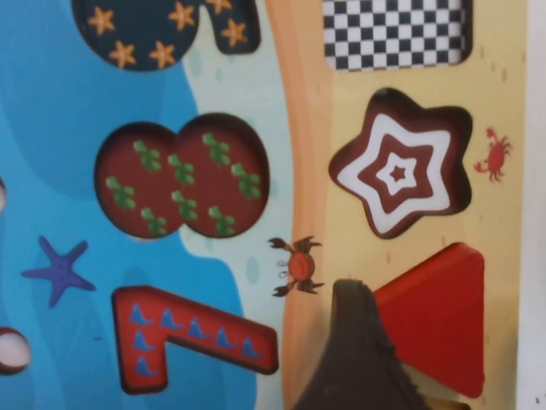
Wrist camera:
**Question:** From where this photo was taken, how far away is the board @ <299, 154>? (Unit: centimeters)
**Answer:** 11.9

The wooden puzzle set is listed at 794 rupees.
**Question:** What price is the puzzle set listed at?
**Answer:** The puzzle set is listed at 794 rupees.

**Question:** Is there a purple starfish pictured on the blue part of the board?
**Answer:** Yes, there is.

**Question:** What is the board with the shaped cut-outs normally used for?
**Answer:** Matching shapes and numbers

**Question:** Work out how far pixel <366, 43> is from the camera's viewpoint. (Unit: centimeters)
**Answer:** 11.7

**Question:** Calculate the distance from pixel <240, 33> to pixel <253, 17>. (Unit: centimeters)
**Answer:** 0.5

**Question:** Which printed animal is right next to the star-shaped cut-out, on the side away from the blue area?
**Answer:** A small red crab is next to the star-shaped cut-out.

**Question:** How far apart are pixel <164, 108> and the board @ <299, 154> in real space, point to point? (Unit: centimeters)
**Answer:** 3.2

